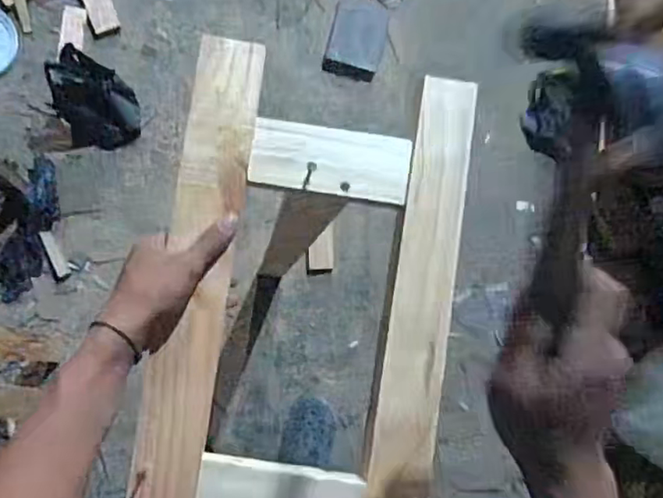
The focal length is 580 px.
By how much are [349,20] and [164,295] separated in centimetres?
130.9

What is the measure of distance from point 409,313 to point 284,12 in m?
1.243

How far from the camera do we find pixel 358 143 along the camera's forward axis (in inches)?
21.99

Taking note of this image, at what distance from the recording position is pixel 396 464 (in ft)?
1.657

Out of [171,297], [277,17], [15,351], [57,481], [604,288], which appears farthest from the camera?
[277,17]

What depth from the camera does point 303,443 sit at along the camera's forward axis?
0.713 m

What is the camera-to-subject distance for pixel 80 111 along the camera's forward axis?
4.246ft

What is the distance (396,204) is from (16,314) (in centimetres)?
117.7

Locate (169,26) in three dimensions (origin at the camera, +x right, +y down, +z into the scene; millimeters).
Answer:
(-425, -577, 1509)

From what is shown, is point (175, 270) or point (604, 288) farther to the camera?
point (175, 270)

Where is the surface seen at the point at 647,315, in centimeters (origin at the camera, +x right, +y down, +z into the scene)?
(89.4, 19.5, 173.5)

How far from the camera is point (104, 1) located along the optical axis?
1450 millimetres

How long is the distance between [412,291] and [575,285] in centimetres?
19.8

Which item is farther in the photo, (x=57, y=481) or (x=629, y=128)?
(x=629, y=128)

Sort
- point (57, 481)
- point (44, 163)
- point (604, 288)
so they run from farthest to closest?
point (44, 163) → point (57, 481) → point (604, 288)

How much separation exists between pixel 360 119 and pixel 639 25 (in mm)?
722

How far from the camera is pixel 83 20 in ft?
4.714

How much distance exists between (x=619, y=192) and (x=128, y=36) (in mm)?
1385

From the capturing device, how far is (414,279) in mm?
527

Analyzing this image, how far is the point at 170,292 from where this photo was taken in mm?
463

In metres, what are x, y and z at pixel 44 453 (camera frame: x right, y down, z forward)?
(-0.199, 0.142, 0.378)

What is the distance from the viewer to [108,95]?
1.304 meters

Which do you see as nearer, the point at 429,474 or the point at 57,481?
the point at 57,481
